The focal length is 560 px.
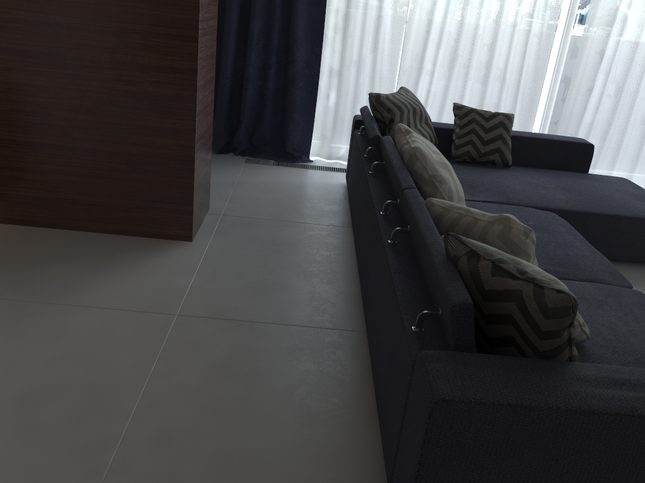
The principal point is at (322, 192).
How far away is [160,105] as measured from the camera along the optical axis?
2583 millimetres

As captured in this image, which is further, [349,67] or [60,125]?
[349,67]

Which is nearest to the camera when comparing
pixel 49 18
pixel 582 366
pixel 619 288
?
pixel 582 366

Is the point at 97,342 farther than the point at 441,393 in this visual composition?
Yes

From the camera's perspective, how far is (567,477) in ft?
3.94

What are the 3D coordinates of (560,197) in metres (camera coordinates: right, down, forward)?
(1.33, 0.03, 3.11)

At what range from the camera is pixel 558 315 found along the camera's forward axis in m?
1.22

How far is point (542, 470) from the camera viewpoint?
1.19 meters

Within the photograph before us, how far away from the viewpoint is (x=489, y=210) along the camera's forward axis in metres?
2.79

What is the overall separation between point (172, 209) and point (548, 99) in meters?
3.10

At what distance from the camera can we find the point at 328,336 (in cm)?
216

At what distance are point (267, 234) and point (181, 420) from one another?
1415mm

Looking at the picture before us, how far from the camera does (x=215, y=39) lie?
2.90 metres

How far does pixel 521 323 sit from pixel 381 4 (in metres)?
3.16

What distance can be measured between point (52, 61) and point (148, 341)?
1.37 m

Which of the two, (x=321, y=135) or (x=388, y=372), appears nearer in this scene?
(x=388, y=372)

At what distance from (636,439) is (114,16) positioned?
241 cm

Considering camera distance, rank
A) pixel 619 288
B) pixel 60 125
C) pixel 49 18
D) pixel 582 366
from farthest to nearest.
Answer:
pixel 60 125 → pixel 49 18 → pixel 619 288 → pixel 582 366

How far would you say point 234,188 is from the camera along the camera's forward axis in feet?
11.9

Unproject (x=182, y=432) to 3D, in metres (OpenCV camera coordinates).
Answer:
(-0.41, 0.70, 1.62)

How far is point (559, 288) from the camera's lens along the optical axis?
124cm

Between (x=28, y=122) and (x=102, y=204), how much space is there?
509 mm

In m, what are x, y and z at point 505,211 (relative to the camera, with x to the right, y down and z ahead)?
(0.92, 0.10, 2.81)
